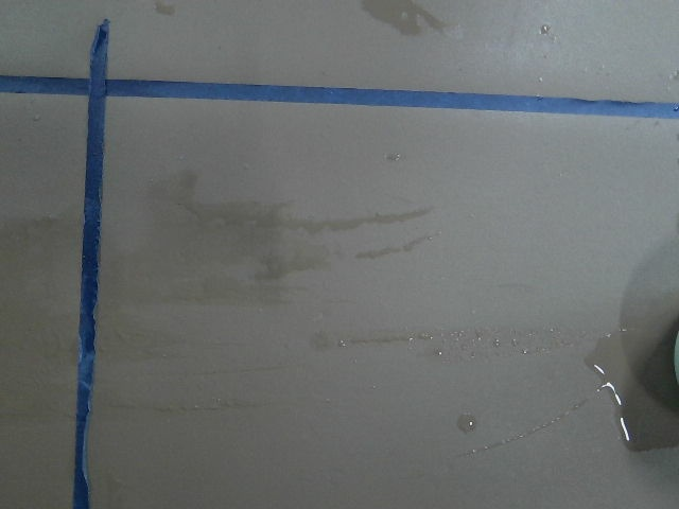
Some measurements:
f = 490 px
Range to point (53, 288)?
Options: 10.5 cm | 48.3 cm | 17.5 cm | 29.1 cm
29.1 cm

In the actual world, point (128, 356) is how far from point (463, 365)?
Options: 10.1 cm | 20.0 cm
20.0 cm

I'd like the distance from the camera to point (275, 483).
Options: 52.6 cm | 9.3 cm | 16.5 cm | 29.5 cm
29.5 cm

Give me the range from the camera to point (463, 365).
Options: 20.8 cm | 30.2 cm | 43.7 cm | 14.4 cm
30.2 cm

